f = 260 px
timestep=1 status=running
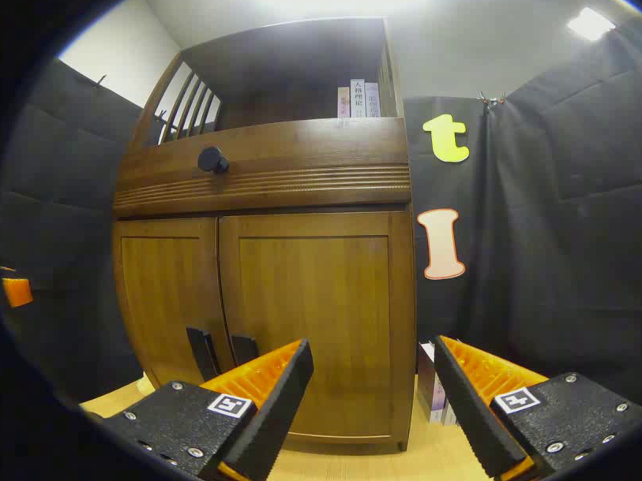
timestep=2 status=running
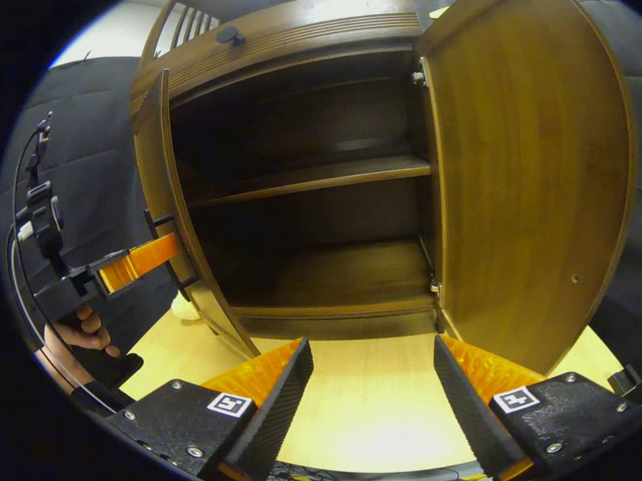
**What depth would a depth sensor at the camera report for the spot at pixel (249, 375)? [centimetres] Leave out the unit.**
10.5

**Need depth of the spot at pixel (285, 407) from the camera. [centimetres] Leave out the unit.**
9.1

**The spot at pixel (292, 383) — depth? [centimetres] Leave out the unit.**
11.0

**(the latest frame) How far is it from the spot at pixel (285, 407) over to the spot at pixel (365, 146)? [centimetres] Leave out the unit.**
66.1

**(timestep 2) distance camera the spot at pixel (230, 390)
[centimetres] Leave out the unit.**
8.8

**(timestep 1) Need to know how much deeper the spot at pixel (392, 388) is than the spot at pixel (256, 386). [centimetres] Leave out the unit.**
23.1

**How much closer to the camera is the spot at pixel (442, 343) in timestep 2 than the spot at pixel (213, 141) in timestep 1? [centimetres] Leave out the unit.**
24.3

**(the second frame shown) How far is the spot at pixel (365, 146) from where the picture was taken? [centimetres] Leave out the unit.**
62.3

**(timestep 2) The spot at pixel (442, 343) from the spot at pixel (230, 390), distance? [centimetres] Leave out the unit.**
11.3

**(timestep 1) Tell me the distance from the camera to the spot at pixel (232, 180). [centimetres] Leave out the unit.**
35.2

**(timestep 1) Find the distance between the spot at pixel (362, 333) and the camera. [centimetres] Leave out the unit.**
33.1

